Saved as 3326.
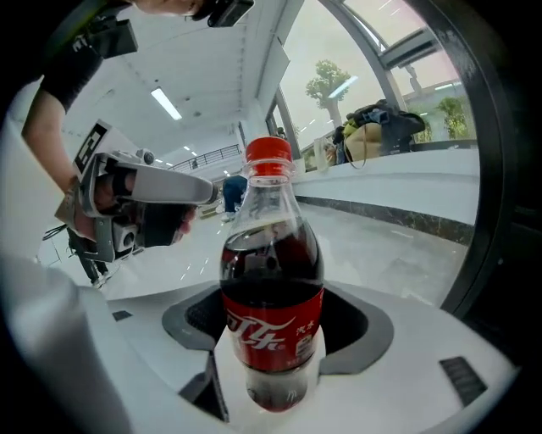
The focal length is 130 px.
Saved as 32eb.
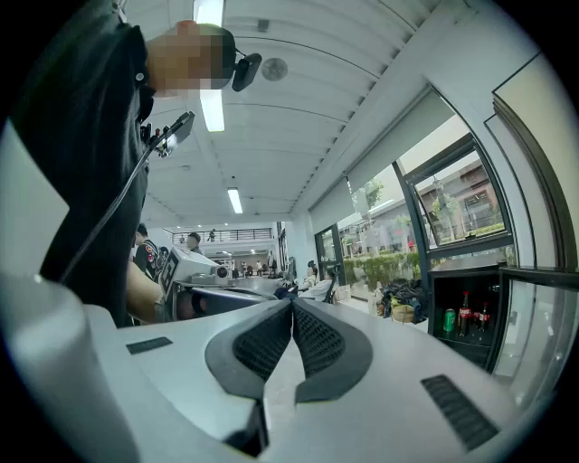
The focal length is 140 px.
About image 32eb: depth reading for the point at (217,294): 0.142 m
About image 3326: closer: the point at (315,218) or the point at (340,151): the point at (340,151)
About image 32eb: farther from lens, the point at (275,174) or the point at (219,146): the point at (275,174)
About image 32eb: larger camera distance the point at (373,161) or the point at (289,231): the point at (289,231)
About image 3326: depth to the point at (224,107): 2.729 m
